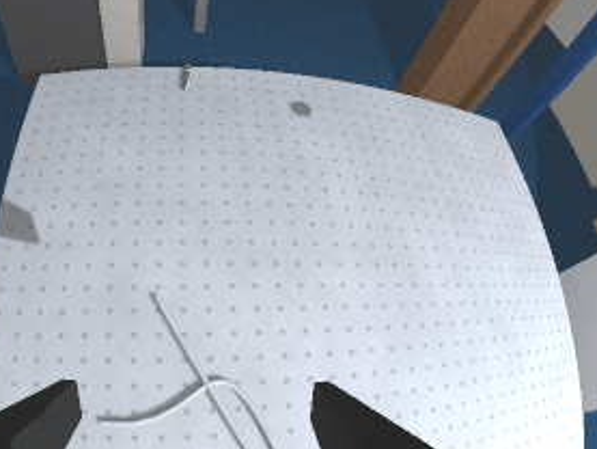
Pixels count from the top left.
- does point <501, 89> sit closer to the lens than point <412, 247> does
(Y/N)
- N
- Is the separation between point <173, 208> and the camera under 4.9 inches? (Y/N)
- N
- Distance, point <322, 111> to point <412, 247>? Tell me briefly.
- About 6.7 inches apart.
- Tell me if point <171, 298> is beyond 6 inches from the camera. (Y/N)
- Y
- Identify the one closer to the camera: point <322, 111> or point <335, 255>. Tell me briefly.
- Point <335, 255>, by the look of it.
- the depth at point <154, 186>? Tell me briefly.
- 11.8 inches, roughly.
